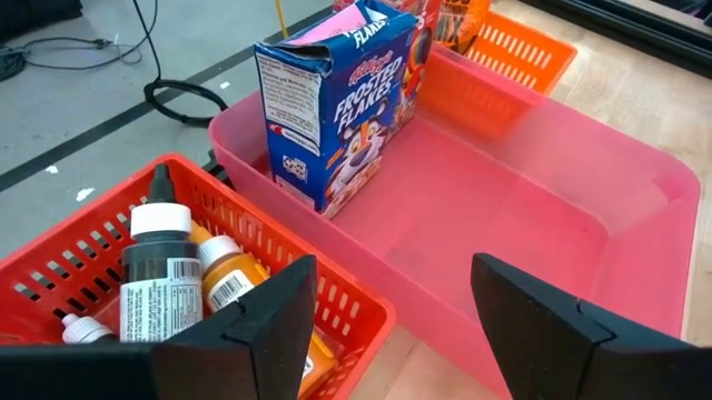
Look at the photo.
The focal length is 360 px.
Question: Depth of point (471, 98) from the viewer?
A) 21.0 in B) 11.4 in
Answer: B

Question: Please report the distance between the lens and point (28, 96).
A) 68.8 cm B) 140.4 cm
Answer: B

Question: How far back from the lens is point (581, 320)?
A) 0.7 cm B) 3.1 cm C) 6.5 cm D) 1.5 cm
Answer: C

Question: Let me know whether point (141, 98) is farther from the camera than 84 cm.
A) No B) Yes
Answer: B

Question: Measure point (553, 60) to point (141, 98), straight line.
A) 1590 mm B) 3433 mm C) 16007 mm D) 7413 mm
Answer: A

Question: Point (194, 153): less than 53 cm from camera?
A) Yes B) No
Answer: B

